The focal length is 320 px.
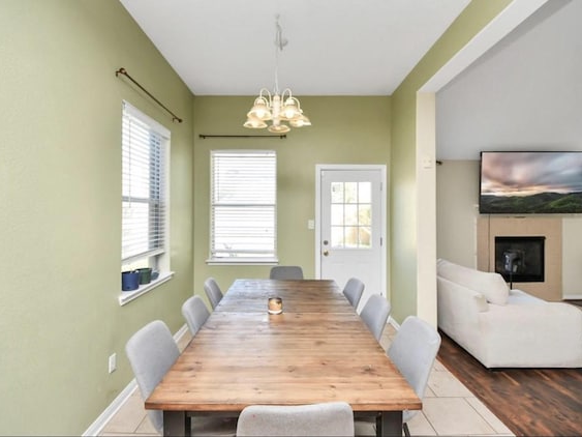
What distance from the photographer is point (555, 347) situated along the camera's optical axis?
2.77 metres

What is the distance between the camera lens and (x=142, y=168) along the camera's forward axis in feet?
9.19

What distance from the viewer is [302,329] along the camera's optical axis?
1743 millimetres

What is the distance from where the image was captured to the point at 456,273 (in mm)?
3429

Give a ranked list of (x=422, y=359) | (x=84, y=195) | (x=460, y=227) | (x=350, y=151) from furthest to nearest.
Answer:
(x=460, y=227), (x=350, y=151), (x=84, y=195), (x=422, y=359)

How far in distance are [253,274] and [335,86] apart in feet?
8.50

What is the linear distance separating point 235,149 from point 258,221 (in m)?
1.00

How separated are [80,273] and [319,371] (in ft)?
4.87

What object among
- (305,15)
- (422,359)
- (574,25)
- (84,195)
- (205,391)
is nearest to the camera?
(205,391)

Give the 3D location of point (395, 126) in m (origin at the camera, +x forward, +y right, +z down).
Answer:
(4.07, 1.32, -1.16)

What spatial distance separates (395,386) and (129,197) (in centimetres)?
230

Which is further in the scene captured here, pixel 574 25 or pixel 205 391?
pixel 574 25

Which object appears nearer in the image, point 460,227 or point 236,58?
point 236,58

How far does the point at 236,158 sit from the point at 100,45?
2.28 metres

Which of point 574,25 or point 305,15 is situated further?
point 574,25

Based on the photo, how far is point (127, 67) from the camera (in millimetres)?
2407

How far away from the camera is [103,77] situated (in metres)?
2.08

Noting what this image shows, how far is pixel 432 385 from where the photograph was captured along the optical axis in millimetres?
2558

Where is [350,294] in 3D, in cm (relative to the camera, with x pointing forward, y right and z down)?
(272, 51, 65)

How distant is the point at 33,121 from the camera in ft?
4.89

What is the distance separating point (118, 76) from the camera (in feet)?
7.38

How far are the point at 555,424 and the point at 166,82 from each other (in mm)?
4179

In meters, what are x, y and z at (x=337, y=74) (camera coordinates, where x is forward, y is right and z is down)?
(3.54, 0.51, -1.60)
